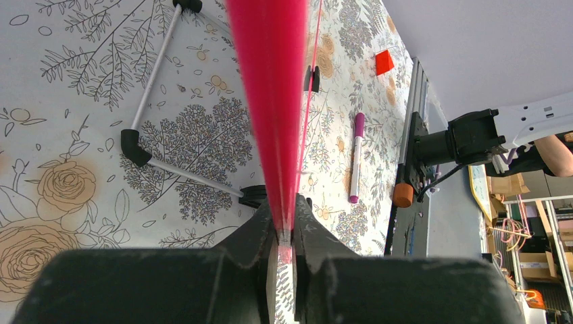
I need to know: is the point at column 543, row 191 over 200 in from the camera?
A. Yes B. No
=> B
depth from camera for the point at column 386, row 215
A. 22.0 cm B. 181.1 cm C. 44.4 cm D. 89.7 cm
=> C
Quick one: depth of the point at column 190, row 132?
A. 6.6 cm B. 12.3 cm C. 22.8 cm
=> C
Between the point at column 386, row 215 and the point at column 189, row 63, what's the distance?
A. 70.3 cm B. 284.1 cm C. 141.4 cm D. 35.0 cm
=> D
